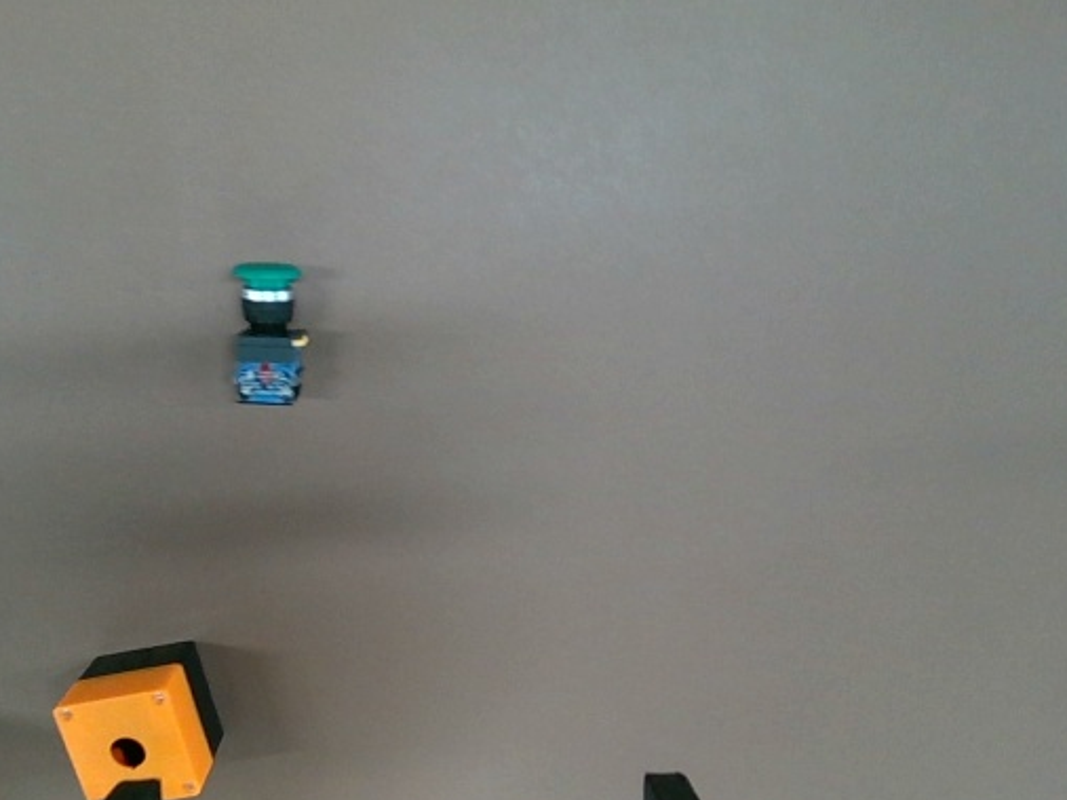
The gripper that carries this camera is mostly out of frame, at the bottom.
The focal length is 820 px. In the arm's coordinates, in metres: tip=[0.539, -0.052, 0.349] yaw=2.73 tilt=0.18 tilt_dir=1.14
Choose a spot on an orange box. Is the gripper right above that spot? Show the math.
Orange box: at (131, 727)
Spot straight below the gripper: (436, 423)
Offset right in the picture ≈ -0.188 m
Offset up in the picture ≈ -0.172 m
Picture right, in the arm's axes = (cos(yaw), sin(yaw)) = (cos(2.73), sin(2.73)) = (-0.916, 0.400)
Picture up, in the arm's axes = (-sin(yaw), cos(yaw)) = (-0.400, -0.916)
Move = offset right × picture right + offset up × picture up = -0.188 × (-0.916, 0.400) + (-0.172) × (-0.400, -0.916) = (0.241, 0.082) m
Goal = tip + move = (0.539, -0.052) + (0.241, 0.082) = (0.780, 0.030) m
Distance to move = √(0.241² + 0.082²) = 0.255 m
Lined up (within 0.02 m)? 0.255 ≥ 0.02, so no
